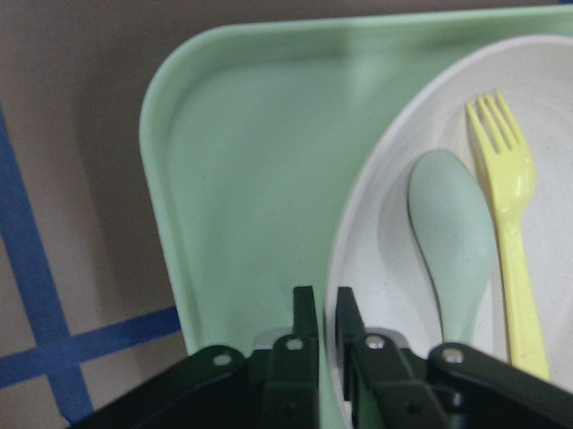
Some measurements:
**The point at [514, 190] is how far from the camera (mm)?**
The point at [514, 190] sits about 175 mm away.

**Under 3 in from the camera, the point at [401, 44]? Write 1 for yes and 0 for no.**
0

